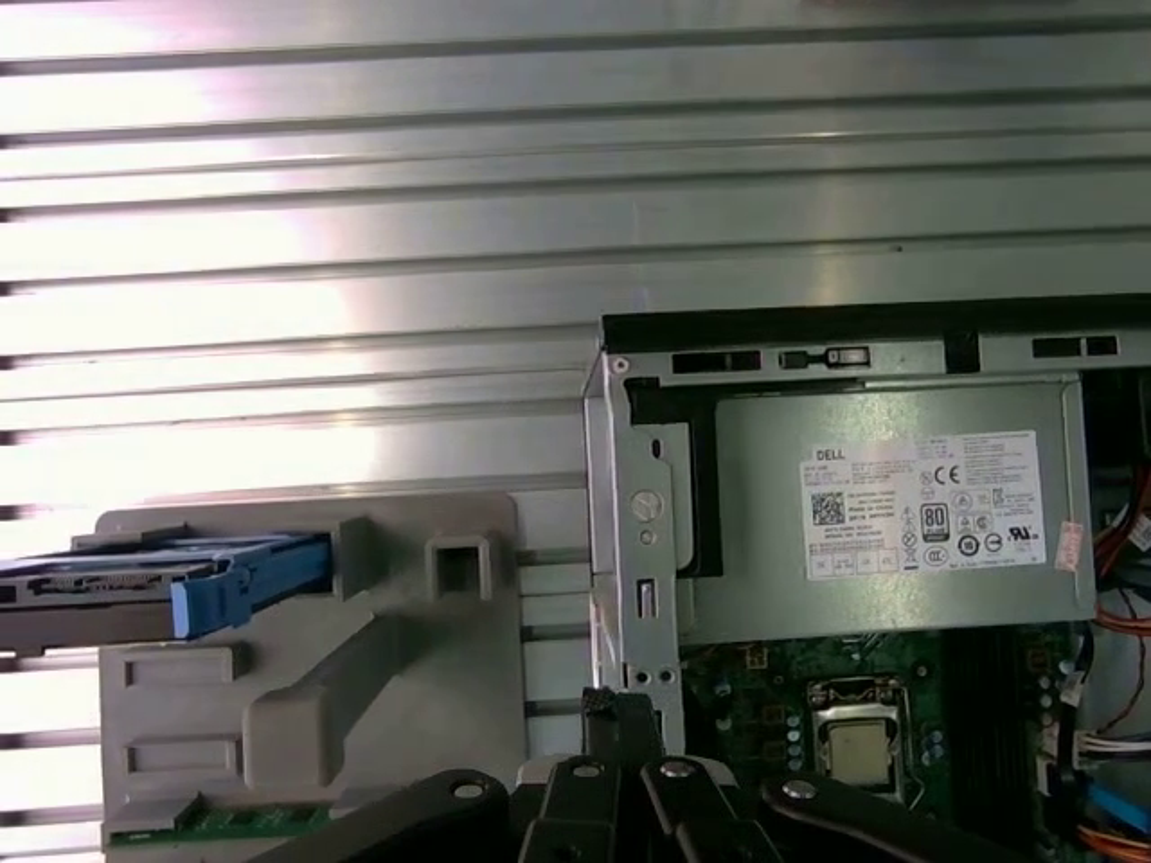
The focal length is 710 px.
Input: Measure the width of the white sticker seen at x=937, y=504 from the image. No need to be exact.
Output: 4 cm
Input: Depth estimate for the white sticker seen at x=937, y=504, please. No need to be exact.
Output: 22 cm
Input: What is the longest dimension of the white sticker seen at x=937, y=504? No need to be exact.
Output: 8 cm
